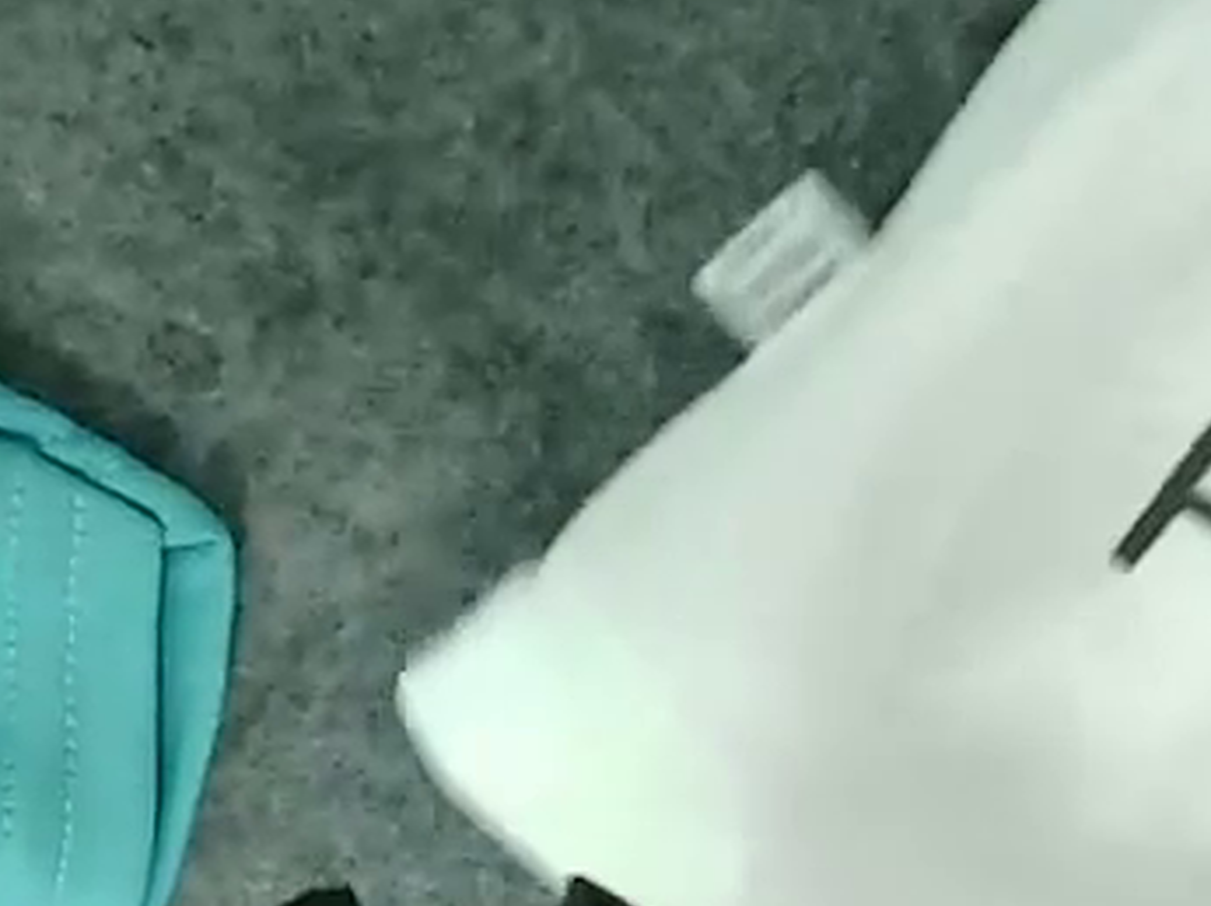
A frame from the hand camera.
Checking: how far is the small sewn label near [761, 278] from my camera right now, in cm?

15.5 centimeters

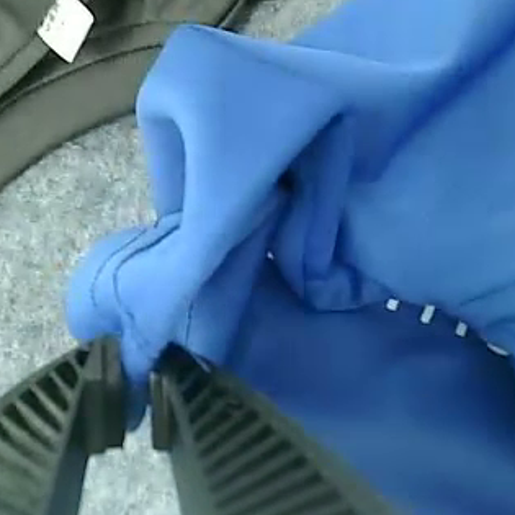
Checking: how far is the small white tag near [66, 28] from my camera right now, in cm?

18.1 centimeters

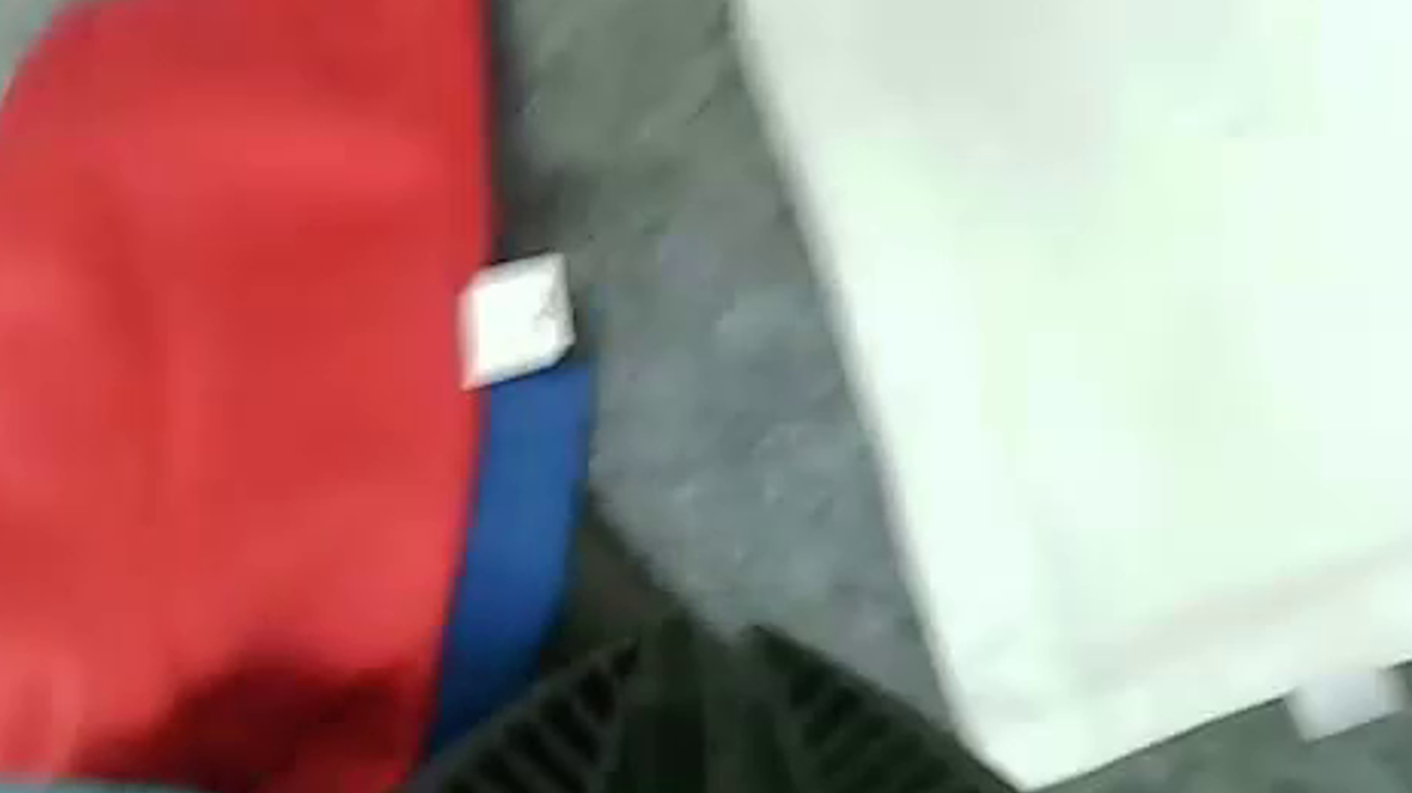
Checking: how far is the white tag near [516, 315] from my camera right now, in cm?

21.2 centimeters

